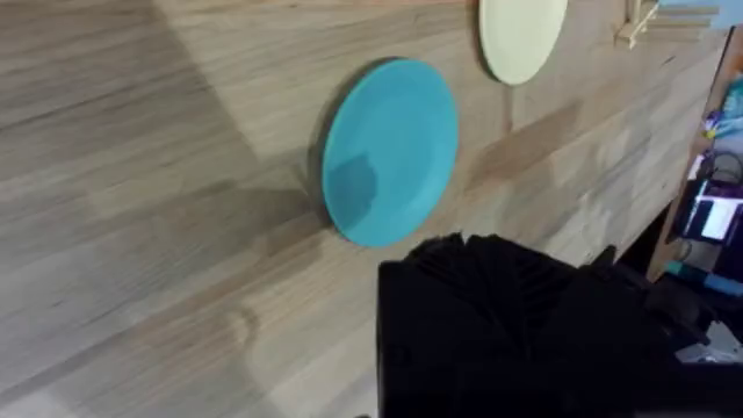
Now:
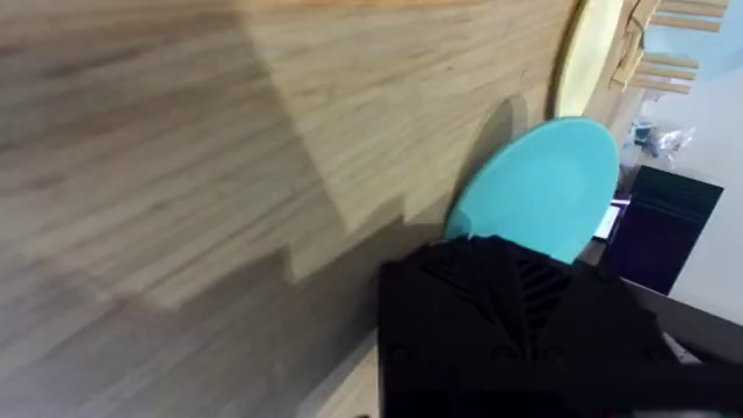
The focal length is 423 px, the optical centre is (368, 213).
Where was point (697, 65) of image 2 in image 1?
[717, 11]
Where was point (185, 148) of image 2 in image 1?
[30, 38]
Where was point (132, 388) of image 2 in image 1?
[23, 187]
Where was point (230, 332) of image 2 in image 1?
[100, 174]
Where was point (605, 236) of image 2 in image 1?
[719, 236]
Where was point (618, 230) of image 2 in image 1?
[735, 230]
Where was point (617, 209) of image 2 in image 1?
[735, 204]
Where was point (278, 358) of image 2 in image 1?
[155, 210]
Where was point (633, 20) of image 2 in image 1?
out of view
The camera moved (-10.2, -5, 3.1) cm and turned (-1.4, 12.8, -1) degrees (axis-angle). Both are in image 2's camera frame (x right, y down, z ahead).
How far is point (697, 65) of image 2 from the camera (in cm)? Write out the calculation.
Same point in image 1: (717, 11)
Lens distortion: small
Corrected for the turn = (717, 11) rotated by (1.4, -12.8, 1) degrees = (587, 32)
Parallax in x = 587 − 697 = -110 px
Pixels from centre = 587 − 368 = 219 px
Depth = (focal length × move right − pixels from centre × move ahead) / parallax = (423 × (-10.2) − 219 × 3.1) / (-110) = (-4314.6 − 678.9) / (-110) = -4993.5 / (-110) = 45.4 cm
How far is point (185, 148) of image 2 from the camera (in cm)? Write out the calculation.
Same point in image 1: (30, 38)
Lens distortion: small
Corrected for the turn = (30, 38) rotated by (1.4, -12.8, 1) degrees = (-164, -29)
Parallax in x = -164 − 185 = -349 px
Pixels from centre = -164 − 368 = -532 px
Depth = (focal length × move right − pixels from centre × move ahead) / parallax = (423 × (-10.2) − (-532) × 3.1) / (-349) = (-4314.6 − (-1649.2)) / (-349) = -2665.4 / (-349) = 7.6 cm
